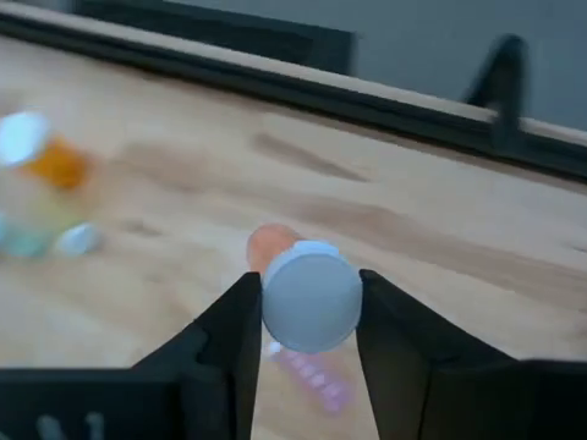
distance camera to the spot at pixel x=462, y=313	290 mm.
depth to the pink vial at x=312, y=300	100 mm.
the spot at pixel x=120, y=339 range from camera	307 mm.
distance from camera to the spot at pixel x=418, y=369	69 mm.
